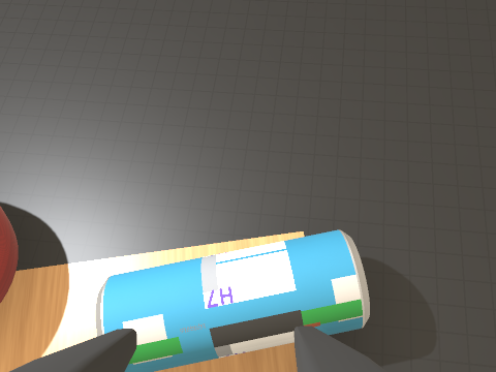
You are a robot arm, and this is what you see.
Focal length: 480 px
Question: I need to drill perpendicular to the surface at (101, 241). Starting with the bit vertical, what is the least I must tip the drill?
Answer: 0 degrees

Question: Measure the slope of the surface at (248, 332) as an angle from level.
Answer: 50 degrees

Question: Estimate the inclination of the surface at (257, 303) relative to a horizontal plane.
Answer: 20 degrees

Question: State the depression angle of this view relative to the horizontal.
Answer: 64 degrees

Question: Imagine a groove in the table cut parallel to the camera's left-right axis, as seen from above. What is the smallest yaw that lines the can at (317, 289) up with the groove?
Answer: 10 degrees

